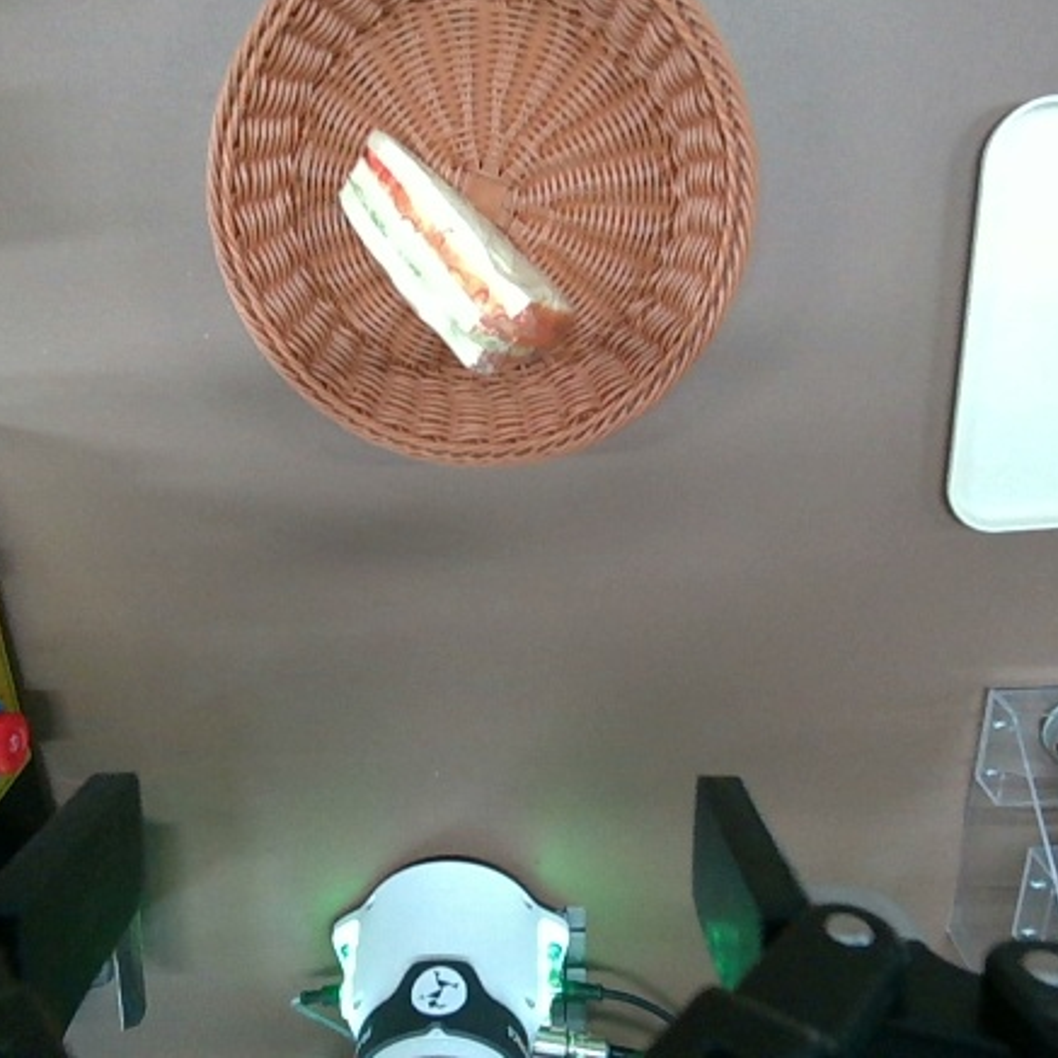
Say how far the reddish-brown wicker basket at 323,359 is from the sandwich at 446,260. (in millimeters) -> 118mm
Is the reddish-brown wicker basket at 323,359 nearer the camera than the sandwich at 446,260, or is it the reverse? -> The sandwich
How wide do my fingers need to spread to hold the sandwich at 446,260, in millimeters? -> 59mm
